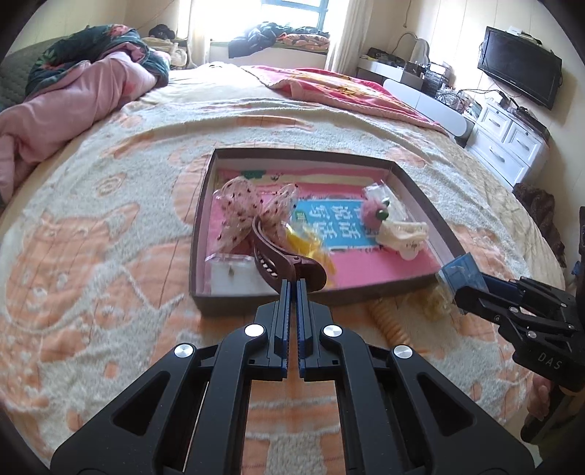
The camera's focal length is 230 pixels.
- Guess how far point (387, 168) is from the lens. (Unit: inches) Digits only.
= 14.2
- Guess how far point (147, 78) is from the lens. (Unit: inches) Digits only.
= 23.9
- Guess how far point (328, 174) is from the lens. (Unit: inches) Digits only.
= 13.5
